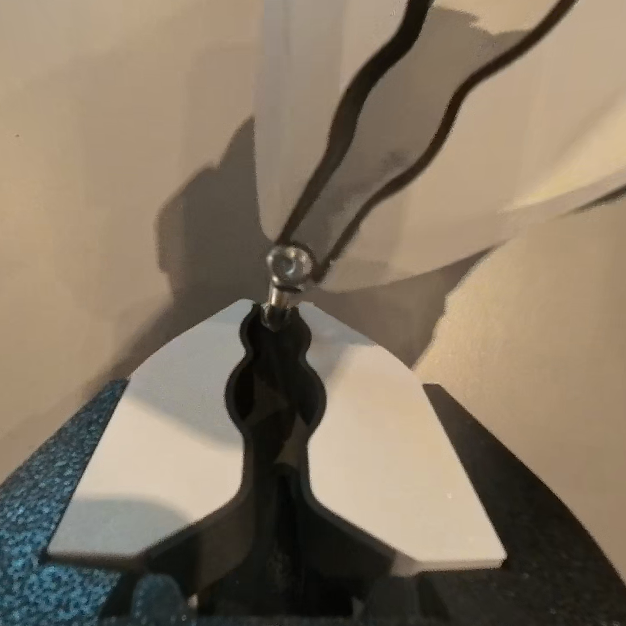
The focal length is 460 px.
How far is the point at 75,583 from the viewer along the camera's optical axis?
2.17 inches

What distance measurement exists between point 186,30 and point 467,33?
0.108 meters

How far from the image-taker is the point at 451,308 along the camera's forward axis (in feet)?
0.517

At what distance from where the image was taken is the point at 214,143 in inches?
6.36

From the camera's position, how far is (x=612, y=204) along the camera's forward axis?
0.178 m

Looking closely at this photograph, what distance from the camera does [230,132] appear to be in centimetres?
16.4

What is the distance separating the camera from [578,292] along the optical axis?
0.166m

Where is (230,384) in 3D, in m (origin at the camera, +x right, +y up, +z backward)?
(-0.018, -0.015, -0.093)

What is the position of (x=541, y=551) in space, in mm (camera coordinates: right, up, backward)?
(32, -34, -66)

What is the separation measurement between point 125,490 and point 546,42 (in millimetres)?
87

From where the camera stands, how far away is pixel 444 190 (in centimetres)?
7.5

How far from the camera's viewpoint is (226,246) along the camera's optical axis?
152 millimetres

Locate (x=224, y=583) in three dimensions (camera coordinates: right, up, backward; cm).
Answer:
(-2.6, -7.7, -12.3)

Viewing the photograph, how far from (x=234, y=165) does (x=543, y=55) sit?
0.370 ft

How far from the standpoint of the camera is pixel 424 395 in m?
0.094

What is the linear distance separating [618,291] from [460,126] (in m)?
0.129
